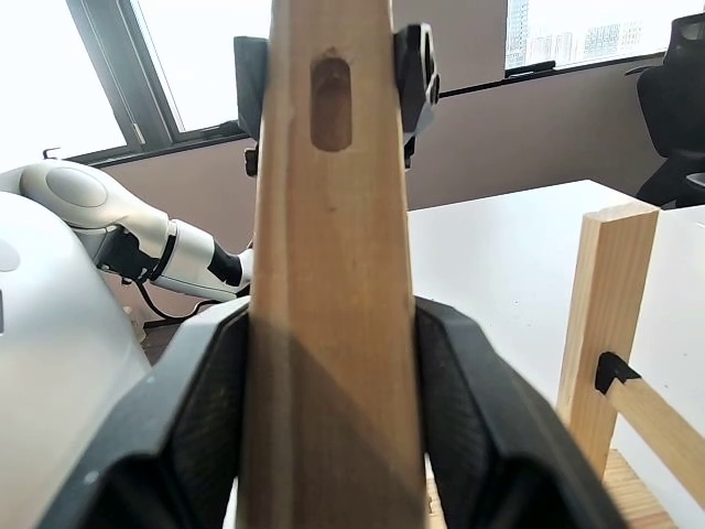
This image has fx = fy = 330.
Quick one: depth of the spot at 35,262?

The depth is 19.0 centimetres.

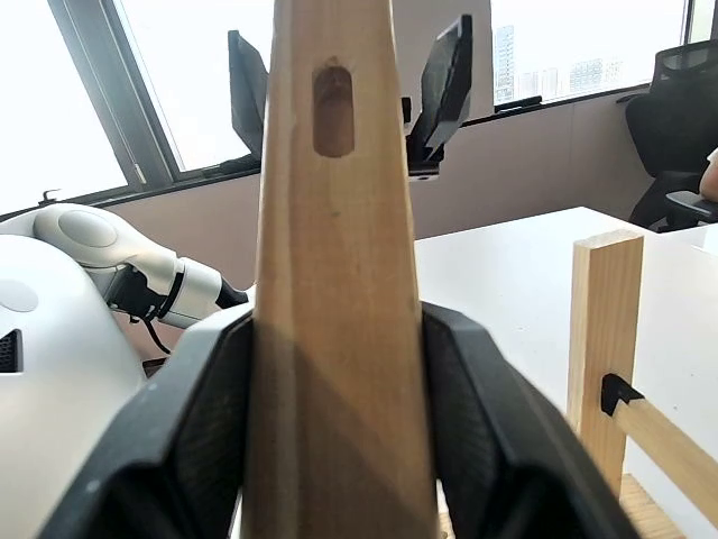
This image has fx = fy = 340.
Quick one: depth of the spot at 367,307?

The depth is 8.1 centimetres.

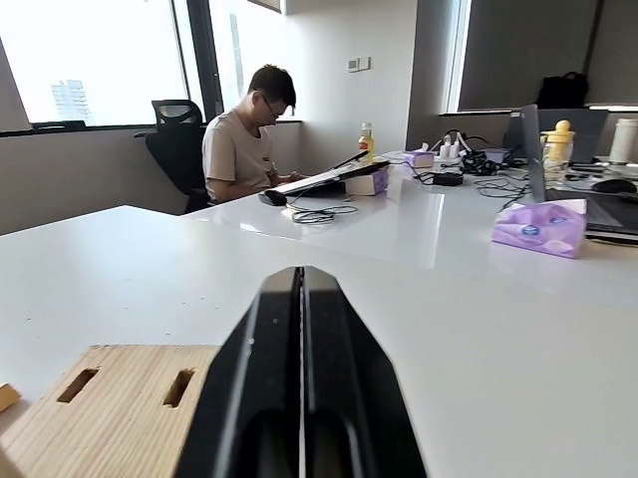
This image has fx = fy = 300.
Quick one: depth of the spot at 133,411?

The depth is 21.0 centimetres.

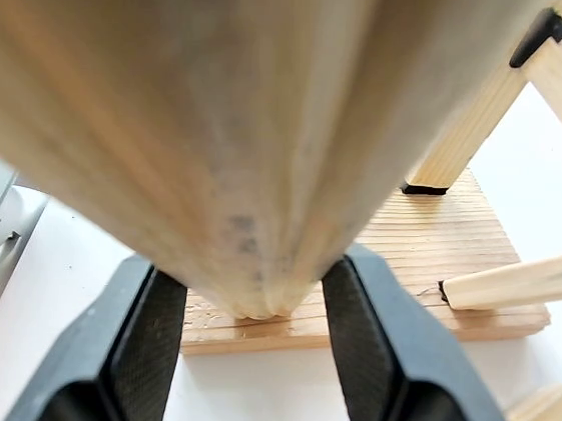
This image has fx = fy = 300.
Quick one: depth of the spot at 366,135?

The depth is 4.5 centimetres.

